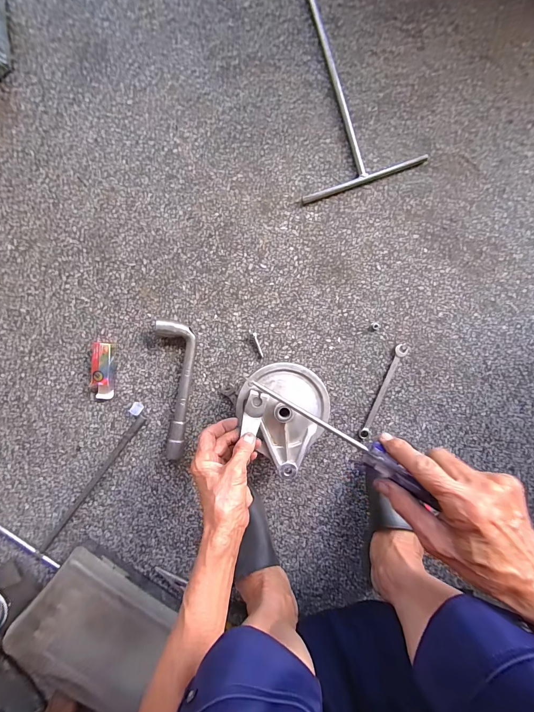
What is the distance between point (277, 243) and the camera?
18.45 inches

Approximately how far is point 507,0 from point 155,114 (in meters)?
0.526

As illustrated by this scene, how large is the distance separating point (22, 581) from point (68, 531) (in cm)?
12.1

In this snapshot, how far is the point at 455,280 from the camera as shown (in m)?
0.479

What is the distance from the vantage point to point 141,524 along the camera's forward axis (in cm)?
49.8

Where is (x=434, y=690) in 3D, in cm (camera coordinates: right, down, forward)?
(12.5, 25.1, 22.4)

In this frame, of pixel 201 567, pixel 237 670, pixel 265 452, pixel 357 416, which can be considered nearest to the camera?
pixel 237 670

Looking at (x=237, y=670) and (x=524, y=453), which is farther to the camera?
(x=524, y=453)

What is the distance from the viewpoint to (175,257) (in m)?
0.467

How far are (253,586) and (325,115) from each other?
675 millimetres

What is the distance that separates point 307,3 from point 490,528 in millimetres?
671

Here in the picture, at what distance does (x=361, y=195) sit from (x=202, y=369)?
1.163 ft

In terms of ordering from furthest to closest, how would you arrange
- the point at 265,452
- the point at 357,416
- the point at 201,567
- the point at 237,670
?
the point at 357,416 > the point at 265,452 > the point at 201,567 > the point at 237,670

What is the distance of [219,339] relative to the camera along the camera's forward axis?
47.6 cm

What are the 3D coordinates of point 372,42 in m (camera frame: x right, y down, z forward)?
(0.150, -0.447, 0.458)

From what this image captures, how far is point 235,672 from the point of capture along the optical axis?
0.212m

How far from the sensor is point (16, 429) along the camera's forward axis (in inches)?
18.80

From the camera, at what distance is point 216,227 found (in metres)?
0.465

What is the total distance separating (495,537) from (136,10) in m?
0.748

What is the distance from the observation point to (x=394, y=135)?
466mm

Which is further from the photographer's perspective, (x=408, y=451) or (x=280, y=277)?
(x=280, y=277)

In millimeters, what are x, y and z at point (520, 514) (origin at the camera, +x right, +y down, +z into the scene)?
(195, 123, 236)

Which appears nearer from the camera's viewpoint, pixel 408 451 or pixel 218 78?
pixel 408 451
